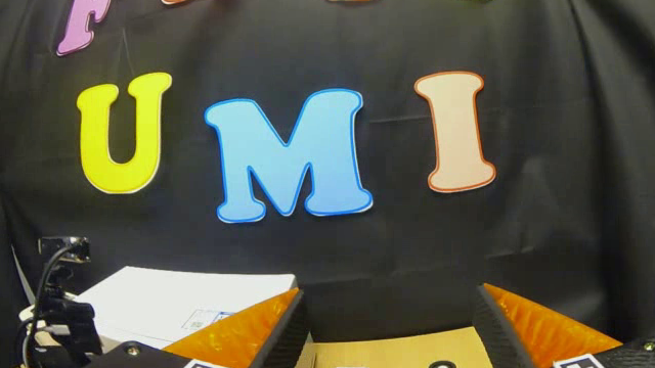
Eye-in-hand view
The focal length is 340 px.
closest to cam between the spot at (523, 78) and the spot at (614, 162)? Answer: The spot at (614, 162).
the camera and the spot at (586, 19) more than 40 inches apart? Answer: No.
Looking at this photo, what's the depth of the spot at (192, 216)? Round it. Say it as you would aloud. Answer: Twenty-seven inches.
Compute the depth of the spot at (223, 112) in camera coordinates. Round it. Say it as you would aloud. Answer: Twenty-seven inches.
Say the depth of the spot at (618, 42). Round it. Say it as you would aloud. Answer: Seventeen inches.
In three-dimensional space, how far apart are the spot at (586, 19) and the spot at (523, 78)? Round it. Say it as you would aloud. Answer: Ten inches.
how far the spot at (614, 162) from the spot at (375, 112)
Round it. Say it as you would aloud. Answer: Twenty-two inches.
